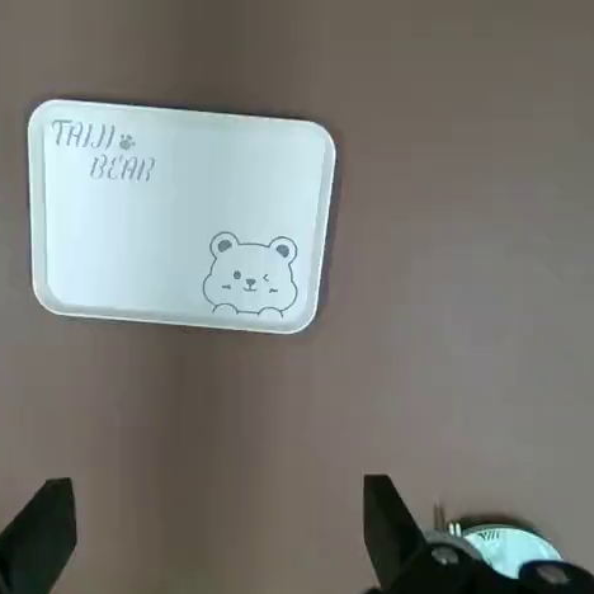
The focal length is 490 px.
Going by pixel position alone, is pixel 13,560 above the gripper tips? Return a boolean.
False
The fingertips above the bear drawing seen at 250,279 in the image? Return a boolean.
False
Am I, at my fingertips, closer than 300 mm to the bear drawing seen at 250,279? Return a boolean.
False
